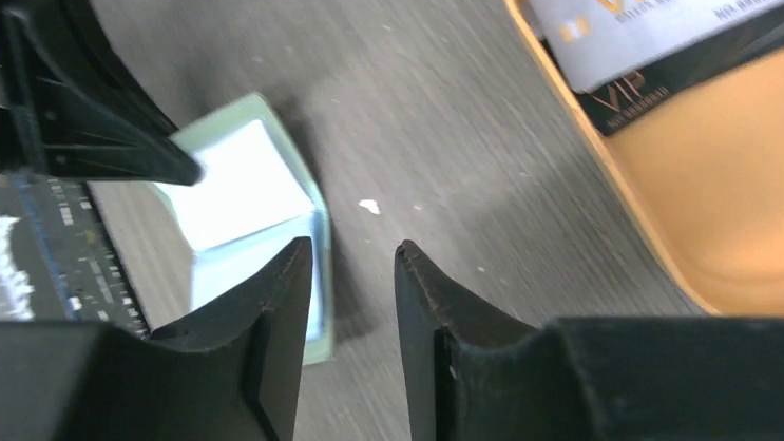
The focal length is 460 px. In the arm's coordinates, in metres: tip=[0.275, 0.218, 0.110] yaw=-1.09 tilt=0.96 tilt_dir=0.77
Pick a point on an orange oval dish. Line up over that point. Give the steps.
Orange oval dish: at (708, 164)
Going straight down, the gripper lands at: (425, 232)
Offset right in the picture ≈ 0.122 m
Offset up in the picture ≈ 0.031 m
Picture right, in the arm's axes = (cos(yaw), sin(yaw)) = (cos(-1.09), sin(-1.09)) = (0.462, -0.887)
Picture up, in the arm's axes = (-sin(yaw), cos(yaw)) = (0.887, 0.462)
Move = offset right × picture right + offset up × picture up = 0.122 × (0.462, -0.887) + 0.031 × (0.887, 0.462) = (0.084, -0.094) m
Target = tip + move = (0.275, 0.218) + (0.084, -0.094) = (0.359, 0.124) m
Distance to move = √(0.084² + (-0.094)²) = 0.126 m
Lined up to begin with (within 0.02 m)? 0.126 ≥ 0.02, so no
